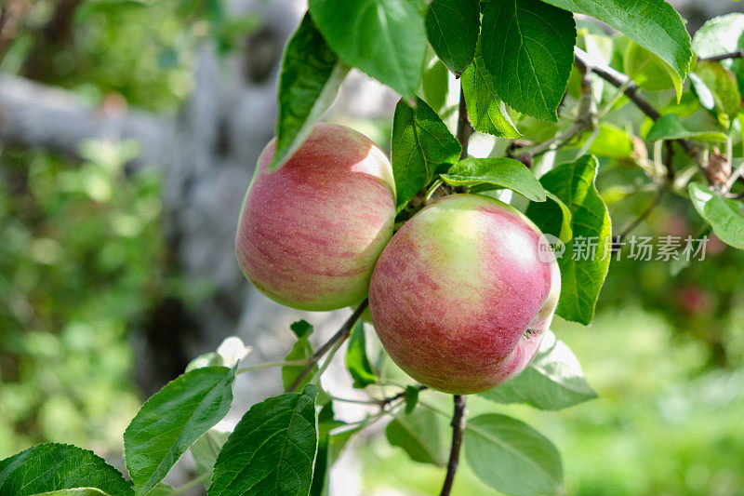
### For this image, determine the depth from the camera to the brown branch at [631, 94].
about 42.0 cm

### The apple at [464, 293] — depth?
about 32.5 cm

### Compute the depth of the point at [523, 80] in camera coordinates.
about 31.7 cm

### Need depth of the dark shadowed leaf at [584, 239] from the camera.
about 35.2 cm

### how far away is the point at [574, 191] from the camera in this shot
about 36.2 cm

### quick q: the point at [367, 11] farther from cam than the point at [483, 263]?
no

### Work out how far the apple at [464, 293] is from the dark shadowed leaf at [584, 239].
about 6.0 cm

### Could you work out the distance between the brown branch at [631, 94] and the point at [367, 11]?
about 19.5 cm

